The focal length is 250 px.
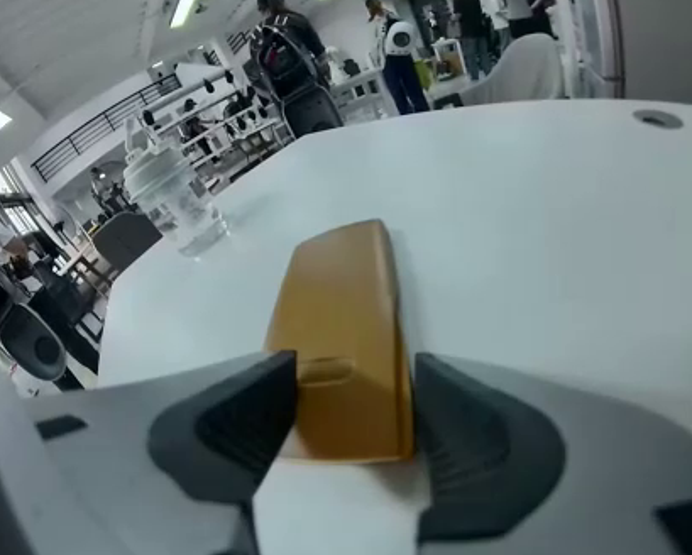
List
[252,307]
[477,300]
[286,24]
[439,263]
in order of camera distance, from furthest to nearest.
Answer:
[286,24] → [252,307] → [439,263] → [477,300]

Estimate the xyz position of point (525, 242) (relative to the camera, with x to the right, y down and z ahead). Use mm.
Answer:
(109, -17, 136)

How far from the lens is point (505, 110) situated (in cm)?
26.9

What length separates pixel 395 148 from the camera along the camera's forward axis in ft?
1.045

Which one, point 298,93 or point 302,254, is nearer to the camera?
point 302,254

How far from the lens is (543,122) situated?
21.1 cm

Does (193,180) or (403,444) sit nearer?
(403,444)

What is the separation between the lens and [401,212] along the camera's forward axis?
211mm

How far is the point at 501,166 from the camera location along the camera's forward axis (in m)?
0.193

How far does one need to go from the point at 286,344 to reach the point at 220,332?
11.0 centimetres

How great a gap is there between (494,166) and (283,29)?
159.5 cm

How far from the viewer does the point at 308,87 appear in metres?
1.202

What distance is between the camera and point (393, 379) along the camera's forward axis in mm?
97

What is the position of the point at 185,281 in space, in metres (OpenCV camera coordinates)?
(-0.200, 0.011, 0.296)

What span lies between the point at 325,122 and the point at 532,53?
3.658 feet

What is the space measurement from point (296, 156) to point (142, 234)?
1359mm

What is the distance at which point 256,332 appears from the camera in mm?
184

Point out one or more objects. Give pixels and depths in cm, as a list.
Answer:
- mustard-yellow flat rectangular plastic calculator [342, 313]: 12.0 cm
